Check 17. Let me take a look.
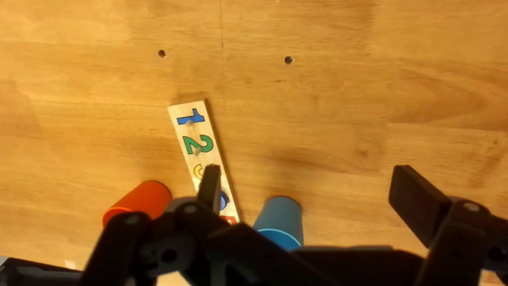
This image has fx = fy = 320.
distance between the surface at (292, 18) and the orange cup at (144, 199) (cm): 30.9
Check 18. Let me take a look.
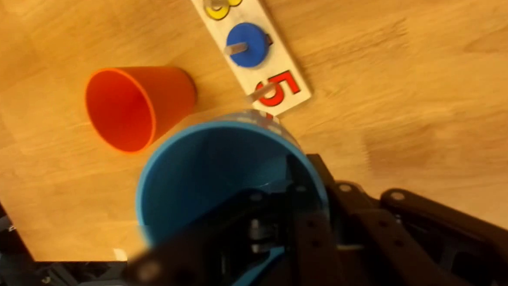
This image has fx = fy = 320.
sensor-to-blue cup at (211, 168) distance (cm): 19.3
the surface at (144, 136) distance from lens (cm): 30.5
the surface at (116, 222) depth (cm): 47.0
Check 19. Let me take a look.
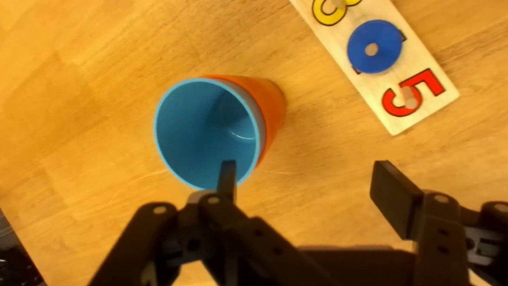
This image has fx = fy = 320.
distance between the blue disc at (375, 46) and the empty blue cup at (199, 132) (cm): 14.6
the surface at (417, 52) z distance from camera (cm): 23.0
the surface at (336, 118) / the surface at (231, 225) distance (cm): 20.1
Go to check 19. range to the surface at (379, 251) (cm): 9.5
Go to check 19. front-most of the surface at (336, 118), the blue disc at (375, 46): blue disc at (375, 46)
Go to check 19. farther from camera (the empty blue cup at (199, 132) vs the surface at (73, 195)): surface at (73, 195)
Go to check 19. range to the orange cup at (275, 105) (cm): 24.3
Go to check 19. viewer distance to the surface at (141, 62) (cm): 33.0
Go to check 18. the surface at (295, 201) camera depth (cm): 11.8
